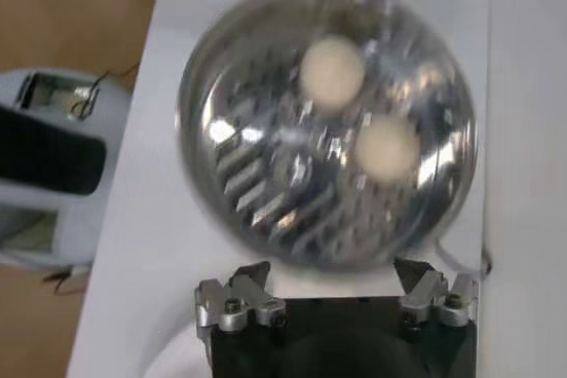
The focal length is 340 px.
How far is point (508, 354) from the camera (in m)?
0.516
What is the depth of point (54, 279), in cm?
97.2
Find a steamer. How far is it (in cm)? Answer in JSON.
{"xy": [230, 195], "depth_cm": 36.8}
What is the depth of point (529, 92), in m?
0.614
